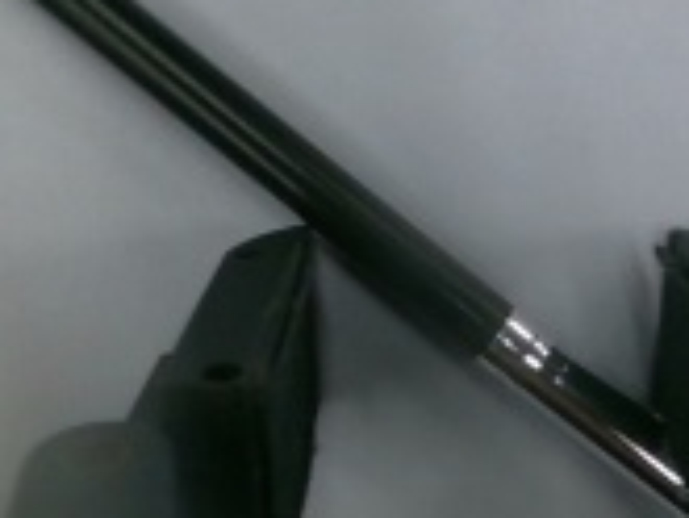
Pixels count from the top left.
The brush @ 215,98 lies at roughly 10.4 cm from the camera.
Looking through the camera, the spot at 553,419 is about 10.9 cm away.
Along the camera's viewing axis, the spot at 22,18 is 10.7 cm out.
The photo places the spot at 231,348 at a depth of 7.4 cm.
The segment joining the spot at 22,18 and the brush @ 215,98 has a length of 2.5 cm.
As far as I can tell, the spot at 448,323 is 10.6 cm from the camera.
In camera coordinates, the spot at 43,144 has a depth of 10.9 cm.
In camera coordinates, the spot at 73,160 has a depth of 10.9 cm.
